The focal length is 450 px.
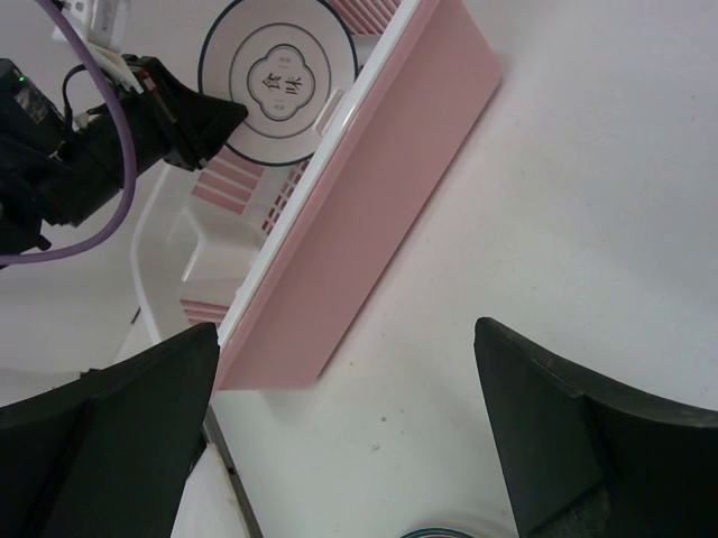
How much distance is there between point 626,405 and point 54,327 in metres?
0.947

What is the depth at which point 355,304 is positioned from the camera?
443mm

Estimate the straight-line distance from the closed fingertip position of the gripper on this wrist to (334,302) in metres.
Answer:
0.272

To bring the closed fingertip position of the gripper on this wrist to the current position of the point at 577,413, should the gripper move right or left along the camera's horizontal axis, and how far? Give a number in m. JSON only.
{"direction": "right", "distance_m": 0.043}

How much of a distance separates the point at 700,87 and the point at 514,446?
1.044 feet

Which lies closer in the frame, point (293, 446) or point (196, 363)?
point (196, 363)

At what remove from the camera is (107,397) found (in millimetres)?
85

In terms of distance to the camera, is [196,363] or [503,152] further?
[503,152]

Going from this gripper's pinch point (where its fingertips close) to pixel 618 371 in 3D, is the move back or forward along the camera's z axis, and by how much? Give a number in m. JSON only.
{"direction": "forward", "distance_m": 0.137}

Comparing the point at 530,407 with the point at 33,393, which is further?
the point at 33,393

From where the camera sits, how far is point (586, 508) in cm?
7.6

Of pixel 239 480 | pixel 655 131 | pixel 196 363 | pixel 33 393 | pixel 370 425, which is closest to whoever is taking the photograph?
pixel 196 363

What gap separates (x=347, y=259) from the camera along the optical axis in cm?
40.1

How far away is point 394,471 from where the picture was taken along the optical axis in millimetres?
383

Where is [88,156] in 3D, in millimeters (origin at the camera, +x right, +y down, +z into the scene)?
(-215, -92, 346)

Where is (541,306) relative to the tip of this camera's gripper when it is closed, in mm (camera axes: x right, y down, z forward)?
(141, 7, 185)

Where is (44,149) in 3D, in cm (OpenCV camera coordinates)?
(-22.7, -8.8, 31.4)

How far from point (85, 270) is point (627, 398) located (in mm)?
879

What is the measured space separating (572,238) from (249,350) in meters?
0.276

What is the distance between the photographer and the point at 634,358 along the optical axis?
11.12 inches

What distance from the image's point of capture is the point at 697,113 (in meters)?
0.296

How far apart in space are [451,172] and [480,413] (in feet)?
0.733

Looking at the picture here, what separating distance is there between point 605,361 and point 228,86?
1.413 ft

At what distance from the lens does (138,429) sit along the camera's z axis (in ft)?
0.313

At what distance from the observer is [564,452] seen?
0.083m

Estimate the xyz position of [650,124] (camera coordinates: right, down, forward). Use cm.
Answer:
(20.7, -10.6, 31.5)

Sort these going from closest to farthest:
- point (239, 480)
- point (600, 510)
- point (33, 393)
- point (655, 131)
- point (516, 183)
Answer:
1. point (600, 510)
2. point (655, 131)
3. point (516, 183)
4. point (239, 480)
5. point (33, 393)
